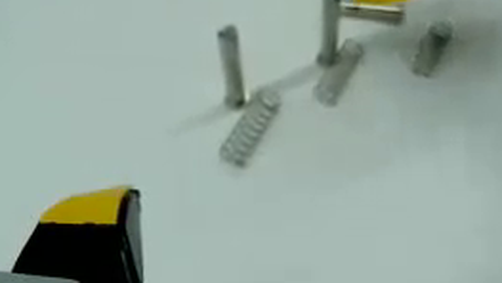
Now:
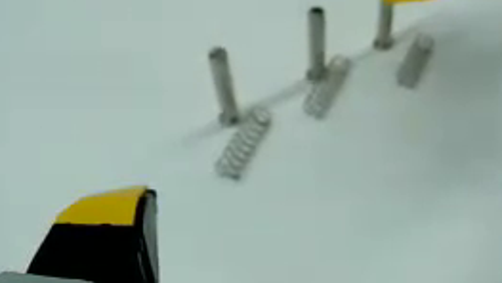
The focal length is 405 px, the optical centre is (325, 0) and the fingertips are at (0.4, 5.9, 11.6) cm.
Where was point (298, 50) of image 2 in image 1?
[311, 32]
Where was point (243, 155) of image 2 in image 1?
[249, 140]
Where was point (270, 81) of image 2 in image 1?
[279, 64]
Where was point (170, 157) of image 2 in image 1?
[172, 141]
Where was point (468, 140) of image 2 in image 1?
[480, 136]
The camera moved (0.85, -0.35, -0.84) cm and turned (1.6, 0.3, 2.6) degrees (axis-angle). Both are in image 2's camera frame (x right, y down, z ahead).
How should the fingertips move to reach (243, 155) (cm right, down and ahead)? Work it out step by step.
Same point in image 1: (249, 140)
Lens distortion: too large to triangulate
Depth by eye ≈ 23.4 cm
Right of the camera ≈ -5.0 cm
Down from the camera ≈ 9.6 cm
Offset = (right, down, depth) − fingertips = (-5.0, 9.6, 23.4) − (0.4, 5.9, 11.6) = (-5.4, 3.7, 11.8) cm
Between the fingers? no
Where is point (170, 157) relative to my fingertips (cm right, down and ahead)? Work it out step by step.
Same point in image 1: (172, 141)
Lens distortion: too large to triangulate
Depth by eye ≈ 23.2 cm
Right of the camera ≈ -9.9 cm
Down from the camera ≈ 10.1 cm
Offset = (right, down, depth) − fingertips = (-9.9, 10.1, 23.2) − (0.4, 5.9, 11.6) = (-10.3, 4.2, 11.6) cm
Between the fingers? no
